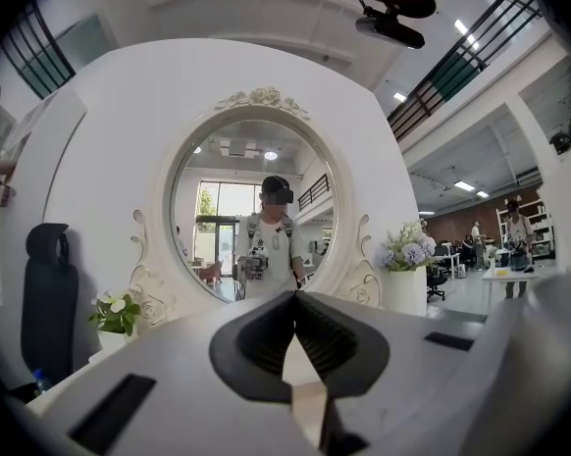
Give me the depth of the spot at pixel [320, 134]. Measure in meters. 0.411m
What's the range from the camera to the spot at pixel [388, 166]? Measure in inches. 20.6in
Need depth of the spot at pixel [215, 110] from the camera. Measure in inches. 13.6in
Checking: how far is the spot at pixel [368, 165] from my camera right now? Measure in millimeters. 482mm
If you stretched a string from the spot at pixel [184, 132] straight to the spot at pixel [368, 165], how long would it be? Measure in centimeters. 61.0cm
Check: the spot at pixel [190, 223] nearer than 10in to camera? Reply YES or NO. NO
